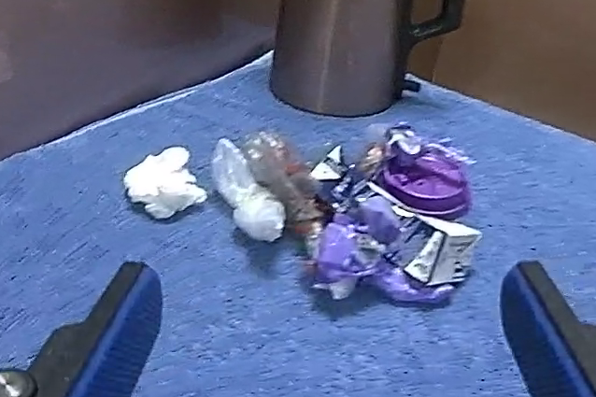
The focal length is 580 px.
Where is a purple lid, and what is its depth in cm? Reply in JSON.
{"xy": [425, 183], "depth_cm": 47.1}
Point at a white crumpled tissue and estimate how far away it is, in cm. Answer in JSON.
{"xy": [163, 183], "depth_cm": 41.9}
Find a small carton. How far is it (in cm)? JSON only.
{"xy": [444, 248], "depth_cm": 36.5}
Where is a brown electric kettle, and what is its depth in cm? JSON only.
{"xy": [350, 10], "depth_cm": 57.1}
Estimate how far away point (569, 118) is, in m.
1.219
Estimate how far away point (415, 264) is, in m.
0.367
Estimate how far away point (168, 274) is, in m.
0.366
